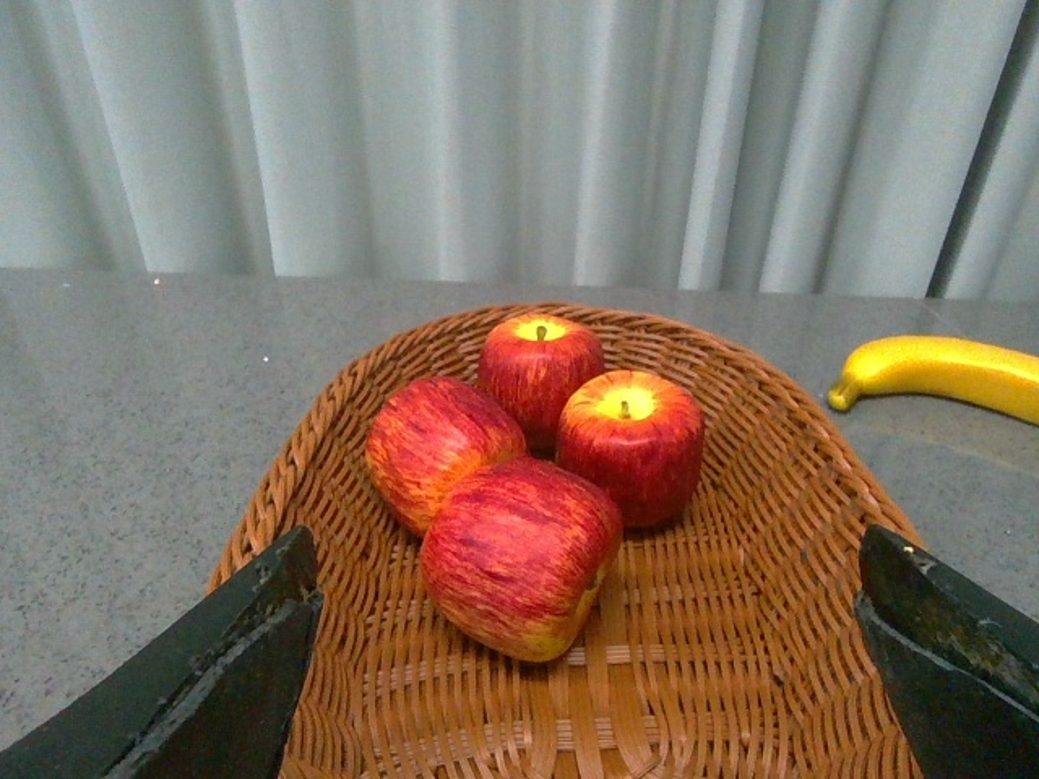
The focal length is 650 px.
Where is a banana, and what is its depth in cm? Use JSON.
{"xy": [971, 372], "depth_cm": 42.8}
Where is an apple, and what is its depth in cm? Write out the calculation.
Location: (521, 544)
Edges: (476, 638), (560, 469)
Apparent span = sqrt((560 - 476)^2 + (638 - 469)^2) = 189 px
True span: about 6.6 cm
Depth = focal length * true span / apparent span = 650 * 6.6 / 189 = 22.7 cm
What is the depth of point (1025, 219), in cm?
58.8
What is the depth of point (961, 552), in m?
0.316
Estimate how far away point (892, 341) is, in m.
0.450
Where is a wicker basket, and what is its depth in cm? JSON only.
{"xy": [719, 661], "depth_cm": 24.6}
